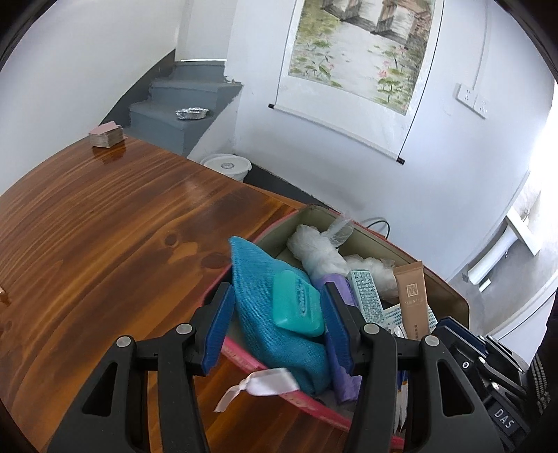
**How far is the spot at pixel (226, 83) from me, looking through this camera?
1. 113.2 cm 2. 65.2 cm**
1

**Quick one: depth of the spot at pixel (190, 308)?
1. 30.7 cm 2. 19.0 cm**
2

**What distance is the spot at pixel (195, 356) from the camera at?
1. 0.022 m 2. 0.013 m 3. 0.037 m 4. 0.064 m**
4

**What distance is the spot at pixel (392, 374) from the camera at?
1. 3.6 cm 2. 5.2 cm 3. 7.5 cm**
2

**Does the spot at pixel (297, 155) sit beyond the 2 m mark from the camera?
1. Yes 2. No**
2

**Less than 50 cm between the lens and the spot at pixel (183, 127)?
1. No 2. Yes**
1

